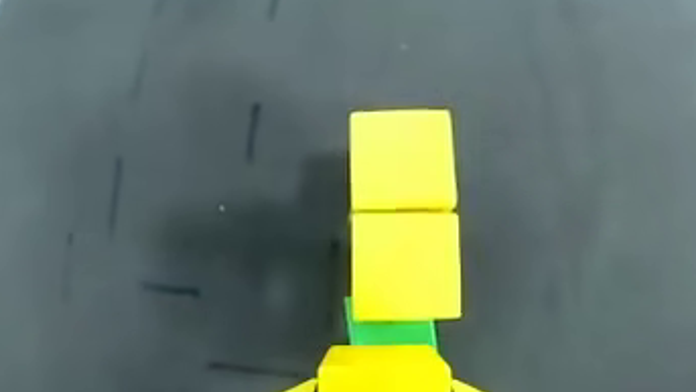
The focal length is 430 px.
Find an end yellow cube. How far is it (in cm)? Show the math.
Position in the image: (406, 265)
Edge pixels: (352, 267), (459, 267)
Apparent size = 459 − 352 = 107 px
Actual size ≈ 3.0 cm
Depth = focal length × actual size ÷ apparent size = 430 × 3.0 ÷ 107 = 12.1 cm
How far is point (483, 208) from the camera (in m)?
0.212
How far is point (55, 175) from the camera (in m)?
0.213
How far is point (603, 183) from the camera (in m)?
0.215
